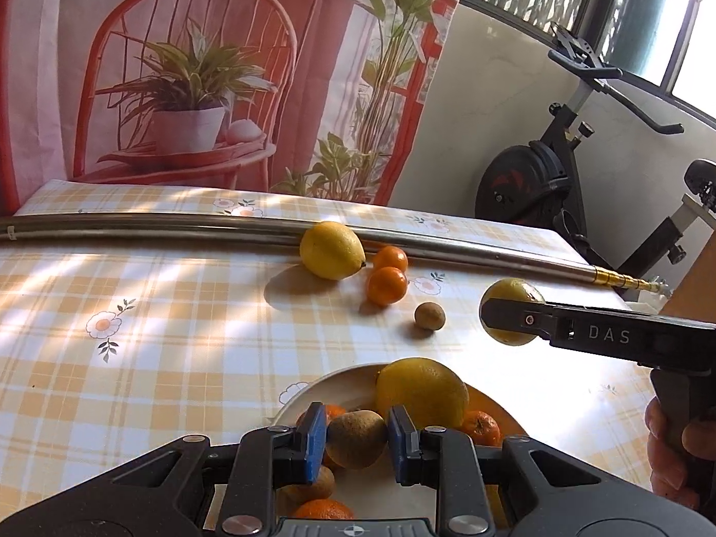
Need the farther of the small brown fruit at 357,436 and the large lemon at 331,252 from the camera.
That's the large lemon.
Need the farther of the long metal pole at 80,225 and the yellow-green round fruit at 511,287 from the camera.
That's the long metal pole.
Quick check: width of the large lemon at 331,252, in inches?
2.2 inches
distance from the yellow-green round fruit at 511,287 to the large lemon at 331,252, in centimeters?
They're about 17.5 centimeters apart.
